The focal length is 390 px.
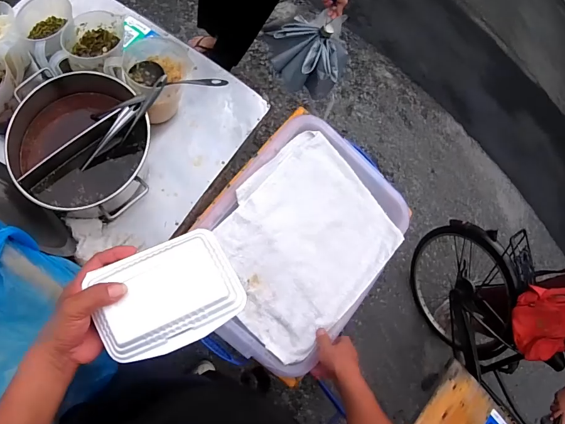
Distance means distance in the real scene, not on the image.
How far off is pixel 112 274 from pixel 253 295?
39.2 cm

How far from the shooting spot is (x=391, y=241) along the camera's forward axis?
85.5 centimetres

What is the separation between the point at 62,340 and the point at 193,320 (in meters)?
0.149

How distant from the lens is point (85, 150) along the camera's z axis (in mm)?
757

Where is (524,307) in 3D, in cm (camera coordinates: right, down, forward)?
(92.0, 31.7, 120.3)

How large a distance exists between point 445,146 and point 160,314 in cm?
210.9

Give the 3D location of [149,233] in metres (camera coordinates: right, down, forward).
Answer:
(-0.296, 0.046, 0.831)

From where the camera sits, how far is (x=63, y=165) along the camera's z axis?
738mm

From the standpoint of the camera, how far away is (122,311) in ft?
1.267

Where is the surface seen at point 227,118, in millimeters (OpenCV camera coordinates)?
(-134, -238, 960)

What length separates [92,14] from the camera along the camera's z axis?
0.708 meters

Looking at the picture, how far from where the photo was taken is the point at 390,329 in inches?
70.87

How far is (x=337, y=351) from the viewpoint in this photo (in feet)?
2.250

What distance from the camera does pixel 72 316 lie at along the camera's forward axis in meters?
0.355

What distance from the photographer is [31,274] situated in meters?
0.462
